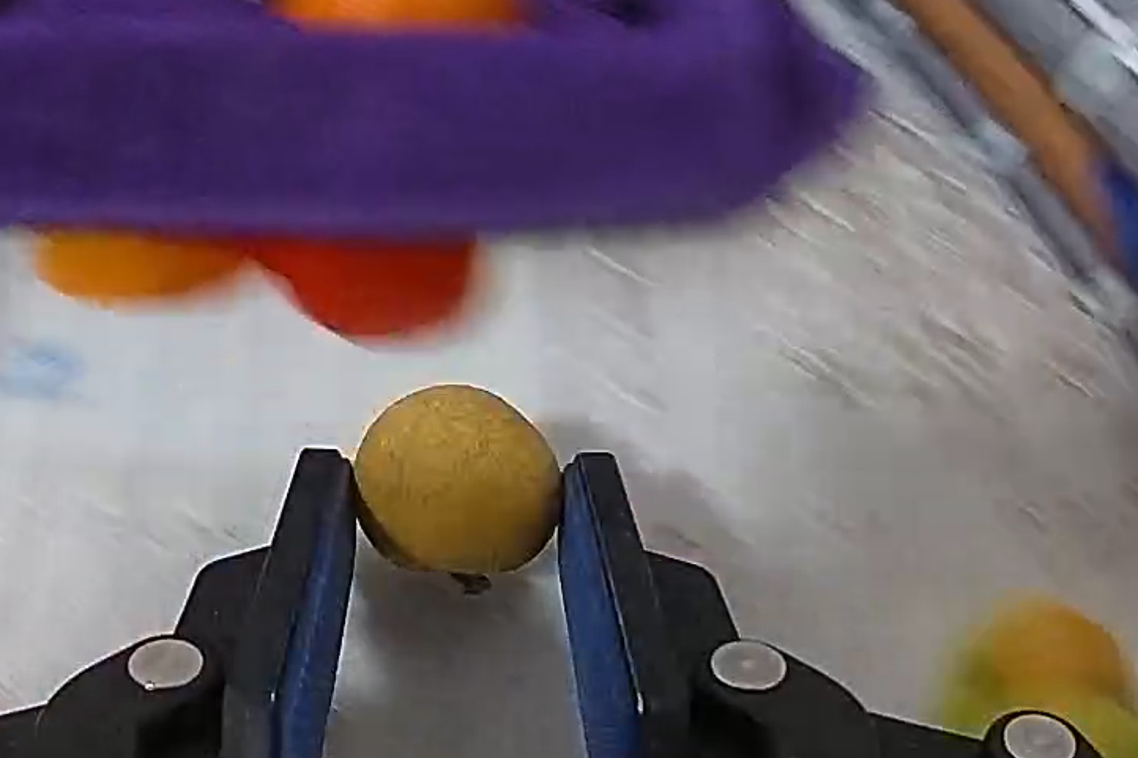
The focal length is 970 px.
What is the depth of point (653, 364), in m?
0.156
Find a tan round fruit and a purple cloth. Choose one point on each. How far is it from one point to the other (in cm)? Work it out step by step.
Tan round fruit: pixel (459, 481), depth ≈ 10.9 cm
Purple cloth: pixel (119, 90), depth ≈ 15.2 cm
Gap in the image plane ≈ 7.6 cm
Depth gap = 15.2 - 10.9 = 4.3 cm
Straight-line distance = √(gap in the image plane² + depth gap²) = √(7.6² + 4.3²) = 8.7 cm
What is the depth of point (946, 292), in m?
0.168
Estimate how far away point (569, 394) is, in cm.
15.2
